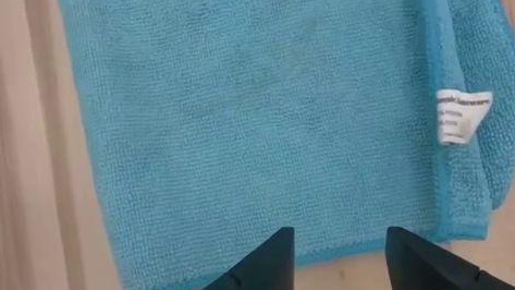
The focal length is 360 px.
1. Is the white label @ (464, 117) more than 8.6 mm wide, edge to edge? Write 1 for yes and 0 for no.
1
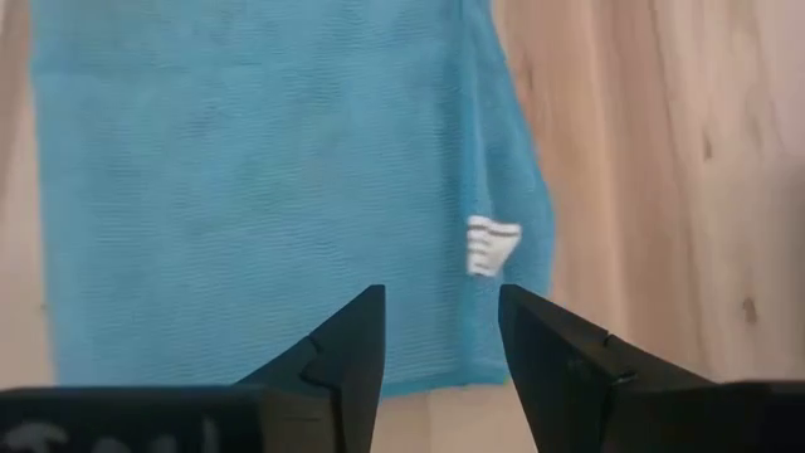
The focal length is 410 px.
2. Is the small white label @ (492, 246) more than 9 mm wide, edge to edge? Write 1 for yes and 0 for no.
1
